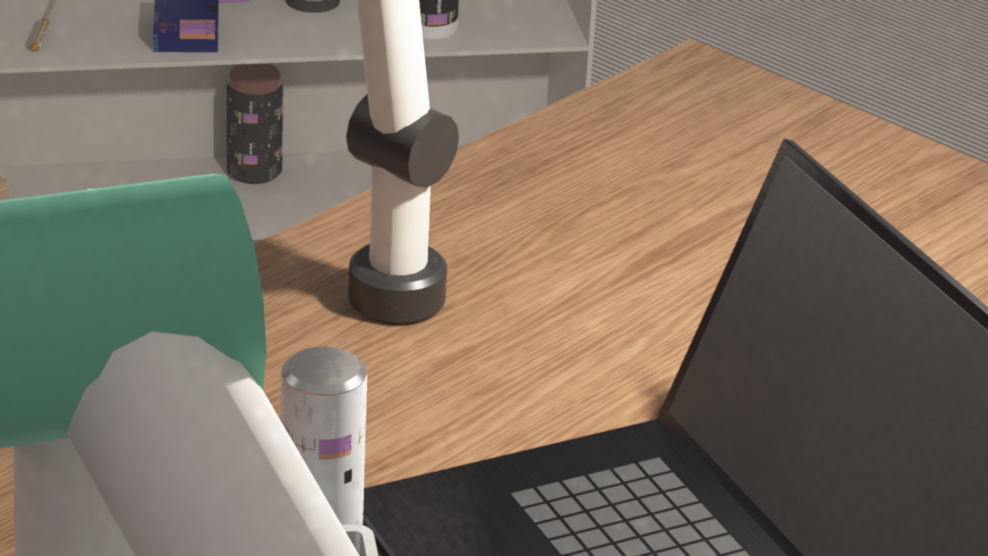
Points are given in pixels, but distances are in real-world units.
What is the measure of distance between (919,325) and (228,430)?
72.3 centimetres

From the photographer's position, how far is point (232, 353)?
1.18 m

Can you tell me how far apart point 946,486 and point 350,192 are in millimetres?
1714

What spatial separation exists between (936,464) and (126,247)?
724 mm

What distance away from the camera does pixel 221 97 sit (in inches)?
133.86

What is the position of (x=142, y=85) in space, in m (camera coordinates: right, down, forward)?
(-0.410, -0.224, 3.374)

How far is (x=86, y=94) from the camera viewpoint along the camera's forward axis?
11.046 ft

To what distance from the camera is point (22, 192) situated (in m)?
3.34

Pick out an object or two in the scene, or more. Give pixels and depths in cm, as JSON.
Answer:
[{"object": "can", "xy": [329, 423], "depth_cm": 178.6}]

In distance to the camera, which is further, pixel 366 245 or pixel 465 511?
pixel 366 245

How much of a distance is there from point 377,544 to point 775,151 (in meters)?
0.65

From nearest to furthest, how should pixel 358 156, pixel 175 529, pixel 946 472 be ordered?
pixel 175 529, pixel 946 472, pixel 358 156

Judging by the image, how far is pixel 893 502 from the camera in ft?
5.83

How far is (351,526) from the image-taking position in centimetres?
180.8

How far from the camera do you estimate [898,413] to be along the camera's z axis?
5.853 ft

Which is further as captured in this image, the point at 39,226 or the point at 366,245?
the point at 366,245

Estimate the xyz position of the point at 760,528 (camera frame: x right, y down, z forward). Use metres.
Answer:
(0.173, 0.162, 1.878)

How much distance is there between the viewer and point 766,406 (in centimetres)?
188.9
